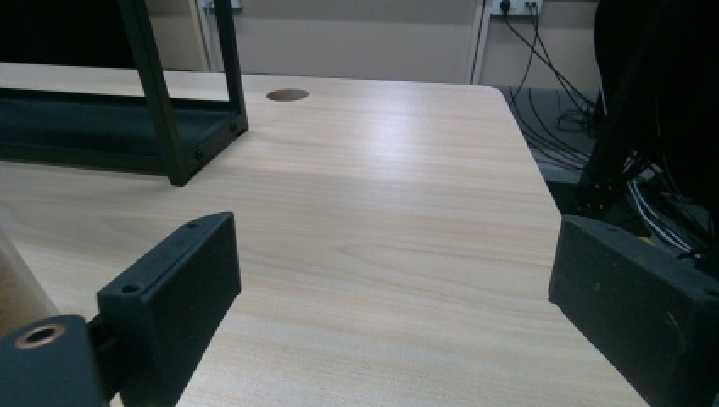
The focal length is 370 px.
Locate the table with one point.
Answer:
[382,195]

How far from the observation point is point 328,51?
2.820 feet

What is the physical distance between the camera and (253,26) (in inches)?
32.90

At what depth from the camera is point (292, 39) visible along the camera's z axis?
84.6cm

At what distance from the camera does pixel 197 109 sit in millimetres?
174

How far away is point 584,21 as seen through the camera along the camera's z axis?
0.811m
